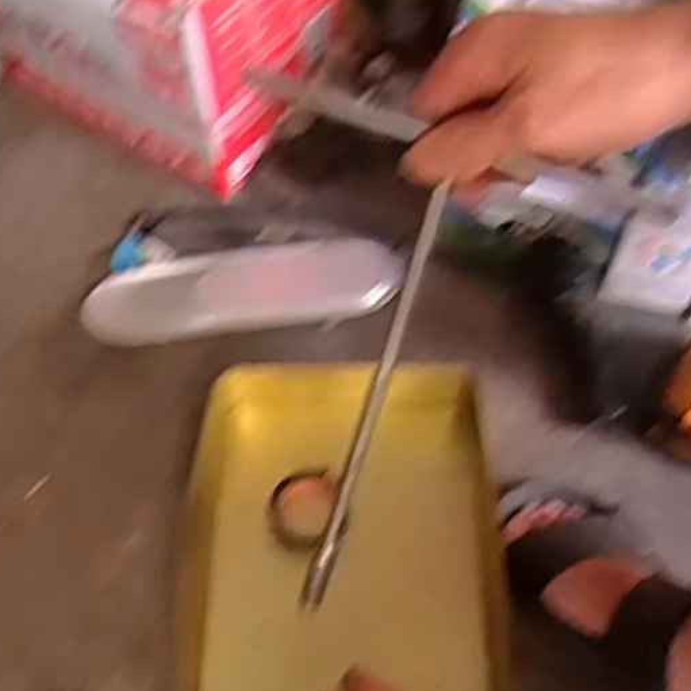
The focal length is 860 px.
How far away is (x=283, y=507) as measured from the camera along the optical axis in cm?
65.3

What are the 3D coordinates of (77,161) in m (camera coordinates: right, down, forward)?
(-0.262, -0.179, 0.868)

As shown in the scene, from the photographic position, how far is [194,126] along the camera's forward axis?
78.8 centimetres

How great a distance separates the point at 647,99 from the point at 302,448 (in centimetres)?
41.2

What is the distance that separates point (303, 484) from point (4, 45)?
53.2 centimetres

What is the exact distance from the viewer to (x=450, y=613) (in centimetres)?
62.5

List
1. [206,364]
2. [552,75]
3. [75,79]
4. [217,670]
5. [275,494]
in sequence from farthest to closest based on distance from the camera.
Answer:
[75,79], [206,364], [275,494], [217,670], [552,75]

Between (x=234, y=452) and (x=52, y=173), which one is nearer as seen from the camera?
(x=234, y=452)

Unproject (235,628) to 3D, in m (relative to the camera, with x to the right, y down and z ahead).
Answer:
(-0.078, 0.203, 0.607)

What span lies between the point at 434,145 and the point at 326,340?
15.77 inches

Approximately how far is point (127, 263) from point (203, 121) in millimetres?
142

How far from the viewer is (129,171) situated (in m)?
0.878

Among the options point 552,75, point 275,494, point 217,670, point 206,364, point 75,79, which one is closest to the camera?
point 552,75

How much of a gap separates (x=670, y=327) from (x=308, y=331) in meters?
0.316

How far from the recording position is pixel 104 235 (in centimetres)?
83.0

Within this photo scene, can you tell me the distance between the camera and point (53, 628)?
61.3cm

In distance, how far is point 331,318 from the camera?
74.7 centimetres

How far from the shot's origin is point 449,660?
60.0 centimetres

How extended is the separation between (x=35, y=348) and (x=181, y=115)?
0.241m

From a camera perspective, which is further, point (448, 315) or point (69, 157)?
point (69, 157)

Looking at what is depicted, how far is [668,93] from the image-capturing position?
318mm

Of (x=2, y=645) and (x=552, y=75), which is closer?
(x=552, y=75)

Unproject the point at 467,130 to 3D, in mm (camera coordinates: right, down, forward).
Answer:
(49, -85, 348)
